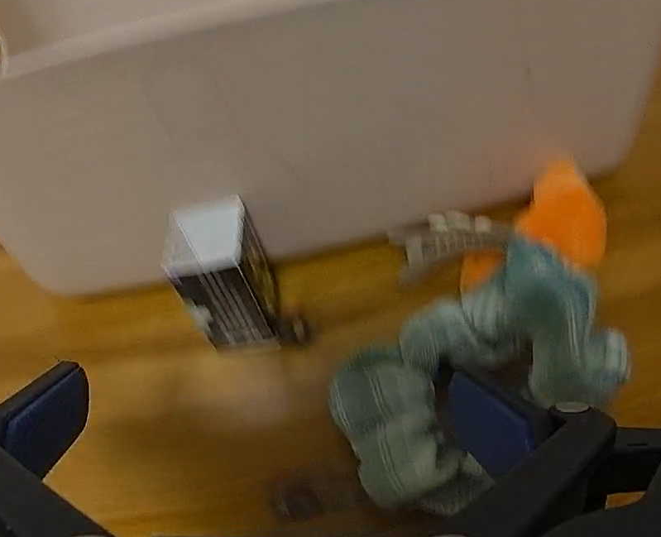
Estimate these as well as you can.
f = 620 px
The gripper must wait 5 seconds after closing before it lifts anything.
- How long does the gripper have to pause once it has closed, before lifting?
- 5 seconds
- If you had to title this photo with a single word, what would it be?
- Clutter
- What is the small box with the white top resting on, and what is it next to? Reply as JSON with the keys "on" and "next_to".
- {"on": "wooden surface", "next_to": "large pale bin"}
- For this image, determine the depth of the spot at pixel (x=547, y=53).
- 0.173 m.
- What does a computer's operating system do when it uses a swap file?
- Uses disk space as extra memory
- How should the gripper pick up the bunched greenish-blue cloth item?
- Pinch a thick fold of the fabric gently and lift slowly so it doesn't snag on anything nearby.
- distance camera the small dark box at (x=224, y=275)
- 0.184 m.
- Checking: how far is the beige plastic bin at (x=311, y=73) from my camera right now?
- 0.159 m.
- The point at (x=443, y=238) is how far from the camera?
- 0.212 m.
